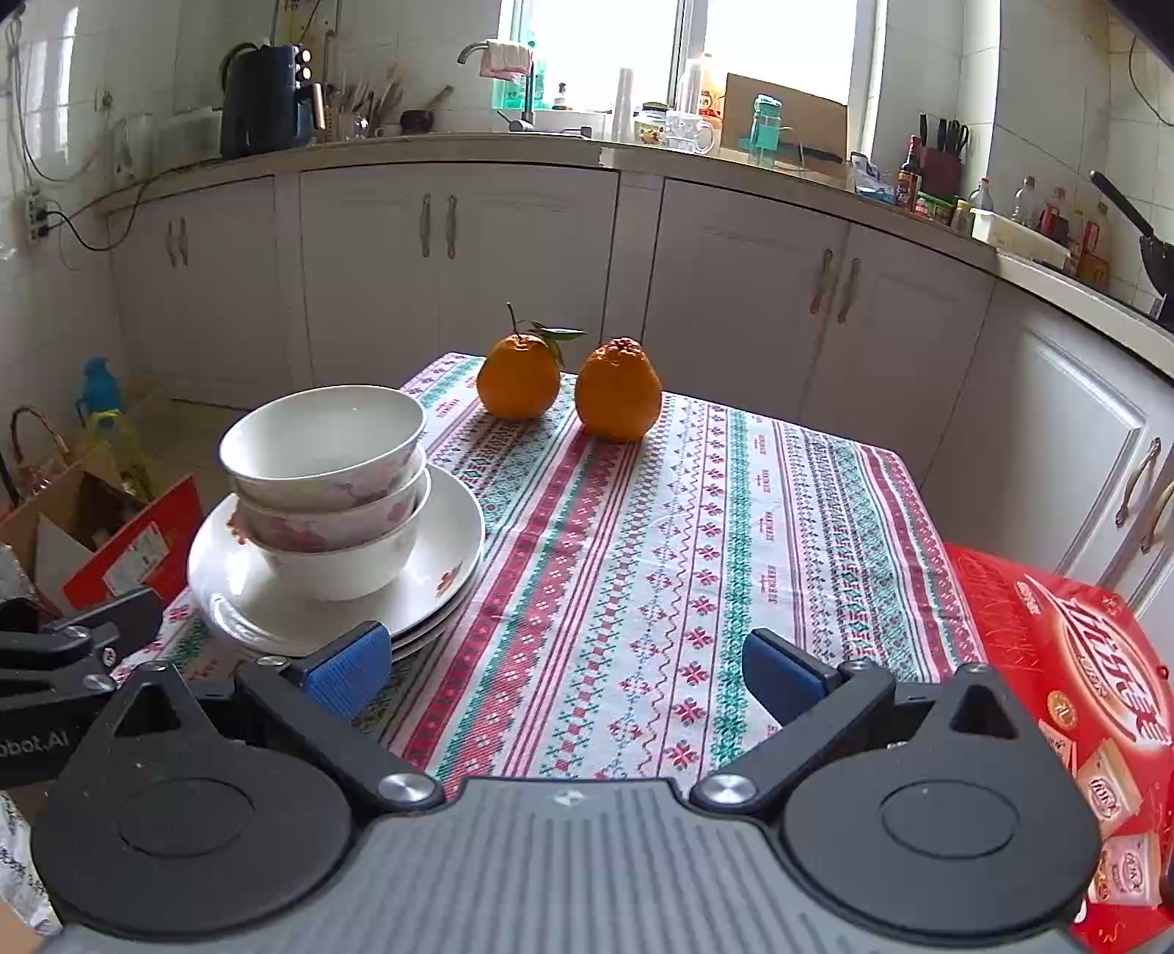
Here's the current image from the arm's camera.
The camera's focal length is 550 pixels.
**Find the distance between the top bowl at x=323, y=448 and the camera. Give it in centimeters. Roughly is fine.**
about 29 centimeters

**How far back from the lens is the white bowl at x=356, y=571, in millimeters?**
about 259 millimeters

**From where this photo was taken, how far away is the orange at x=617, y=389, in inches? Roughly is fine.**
about 18 inches

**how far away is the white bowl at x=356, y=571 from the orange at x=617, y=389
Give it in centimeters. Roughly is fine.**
about 29 centimeters

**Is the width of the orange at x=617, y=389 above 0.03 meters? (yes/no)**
yes

